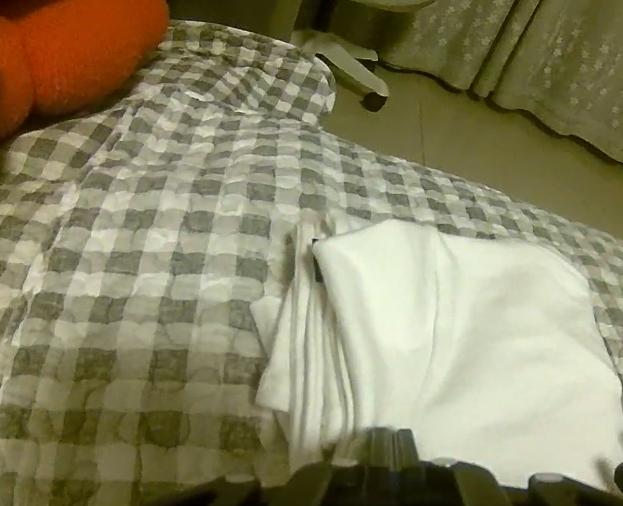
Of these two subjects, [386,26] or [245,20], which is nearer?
[245,20]

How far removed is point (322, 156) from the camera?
0.361m

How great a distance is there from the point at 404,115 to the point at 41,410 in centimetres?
143.8

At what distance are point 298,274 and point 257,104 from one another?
335mm

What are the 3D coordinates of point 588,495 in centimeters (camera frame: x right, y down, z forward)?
(5.1, 4.4, 7.1)

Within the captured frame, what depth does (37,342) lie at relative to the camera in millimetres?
197

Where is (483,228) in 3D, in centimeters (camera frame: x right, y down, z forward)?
(12.9, -2.1, 35.4)

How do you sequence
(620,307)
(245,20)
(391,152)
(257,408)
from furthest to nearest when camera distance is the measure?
(391,152), (245,20), (620,307), (257,408)

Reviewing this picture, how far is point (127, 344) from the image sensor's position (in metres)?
0.205

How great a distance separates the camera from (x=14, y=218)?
0.251 metres

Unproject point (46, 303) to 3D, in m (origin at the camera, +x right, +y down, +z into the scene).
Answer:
(-0.131, 0.019, 0.213)

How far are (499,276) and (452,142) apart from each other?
1278mm

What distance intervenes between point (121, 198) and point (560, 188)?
1516 mm

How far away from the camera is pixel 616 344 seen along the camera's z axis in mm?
294

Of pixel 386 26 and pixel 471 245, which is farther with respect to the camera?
pixel 386 26

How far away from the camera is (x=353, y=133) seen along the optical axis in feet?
4.207

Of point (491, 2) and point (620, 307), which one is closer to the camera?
point (620, 307)

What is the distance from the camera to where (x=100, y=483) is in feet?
0.517

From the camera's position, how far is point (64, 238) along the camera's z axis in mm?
243

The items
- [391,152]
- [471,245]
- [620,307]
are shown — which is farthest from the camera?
[391,152]

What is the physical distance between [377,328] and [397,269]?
3.3cm

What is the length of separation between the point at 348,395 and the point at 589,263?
295 millimetres

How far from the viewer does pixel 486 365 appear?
0.638 ft
